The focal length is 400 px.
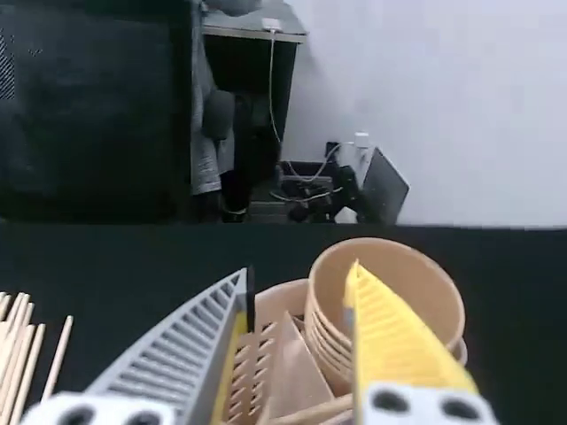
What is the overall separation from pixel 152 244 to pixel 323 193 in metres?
1.217

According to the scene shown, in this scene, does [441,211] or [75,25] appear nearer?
[75,25]

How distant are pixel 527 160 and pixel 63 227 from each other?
856mm

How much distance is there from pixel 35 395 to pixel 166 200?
530 millimetres

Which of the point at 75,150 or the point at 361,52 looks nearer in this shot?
the point at 75,150

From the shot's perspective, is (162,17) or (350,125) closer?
(162,17)

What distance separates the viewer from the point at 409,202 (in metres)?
1.236

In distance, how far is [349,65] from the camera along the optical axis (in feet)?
5.030

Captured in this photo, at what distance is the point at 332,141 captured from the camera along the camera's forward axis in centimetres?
171.3

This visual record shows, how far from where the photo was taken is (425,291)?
227 mm

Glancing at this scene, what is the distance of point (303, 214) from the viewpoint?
158.8cm

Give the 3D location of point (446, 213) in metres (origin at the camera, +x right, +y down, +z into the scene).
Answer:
(0.459, 0.018, 1.076)

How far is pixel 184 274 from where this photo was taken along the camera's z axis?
0.438 m

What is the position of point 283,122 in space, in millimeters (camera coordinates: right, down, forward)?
(40, -334, 1591)

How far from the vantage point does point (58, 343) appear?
35.7 cm

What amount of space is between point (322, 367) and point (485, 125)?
2.932 feet

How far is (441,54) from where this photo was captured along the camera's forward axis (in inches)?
42.64

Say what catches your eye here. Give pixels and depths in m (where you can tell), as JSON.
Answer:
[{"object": "wooden chopstick", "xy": [306, 413]}, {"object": "basket", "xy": [270, 355], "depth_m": 0.259}, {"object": "cups", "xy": [390, 283]}]
